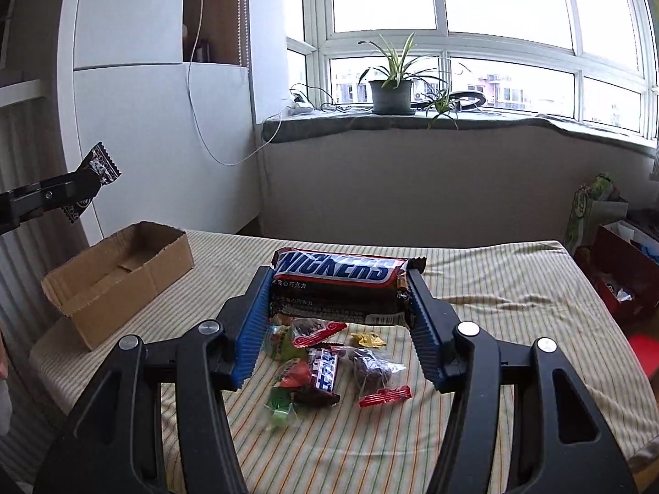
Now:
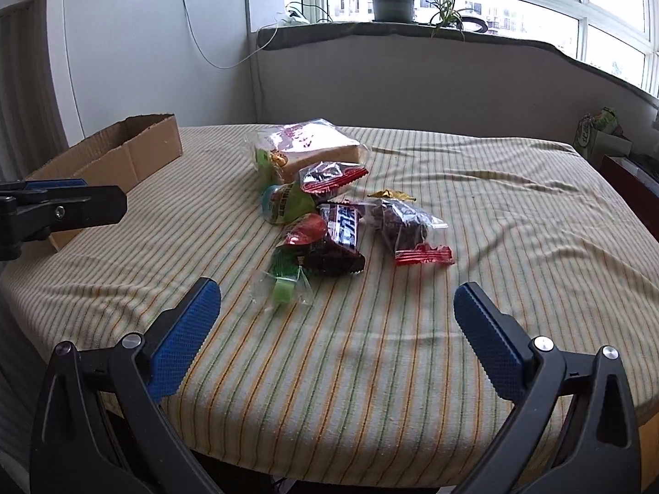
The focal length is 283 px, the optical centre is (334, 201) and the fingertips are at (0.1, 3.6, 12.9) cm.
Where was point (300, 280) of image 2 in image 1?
[290, 413]
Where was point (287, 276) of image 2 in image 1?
[281, 408]
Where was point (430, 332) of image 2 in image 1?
[381, 451]
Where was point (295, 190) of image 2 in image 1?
[289, 337]
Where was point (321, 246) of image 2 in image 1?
[306, 389]
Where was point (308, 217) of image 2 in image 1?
[298, 362]
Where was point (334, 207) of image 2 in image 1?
[319, 351]
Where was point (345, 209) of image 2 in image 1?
[328, 353]
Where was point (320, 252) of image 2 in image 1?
[305, 392]
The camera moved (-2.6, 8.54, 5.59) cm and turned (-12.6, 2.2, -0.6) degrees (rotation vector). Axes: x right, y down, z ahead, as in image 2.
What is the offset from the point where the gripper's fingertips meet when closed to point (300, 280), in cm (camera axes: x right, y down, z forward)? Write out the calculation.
Match in image 1: (290, 413)
Lens distortion: too large to triangulate
Depth by eye ~ 16.5 cm
Right of the camera ~ -2.1 cm
Down from the camera ~ 4.7 cm
From the fingertips = (right, down, depth) - fingertips = (-2.1, 4.7, 16.5) - (0.1, 3.6, 12.9) = (-2.2, 1.1, 3.6) cm
Is that point where the fingertips would close? no
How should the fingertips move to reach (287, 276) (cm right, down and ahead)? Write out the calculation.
Match in image 1: (281, 408)
Lens distortion: too large to triangulate
Depth by eye ~ 17.0 cm
Right of the camera = (x - centre x) * depth / focal length = (287 - 334) * 17.0 / 283 = -2.8 cm
Down from the camera = (y - centre y) * depth / focal length = (276 - 201) * 17.0 / 283 = 4.5 cm
From the fingertips = (right, down, depth) - fingertips = (-2.8, 4.5, 17.0) - (0.1, 3.6, 12.9) = (-2.9, 0.9, 4.1) cm
Is that point where the fingertips would close? no
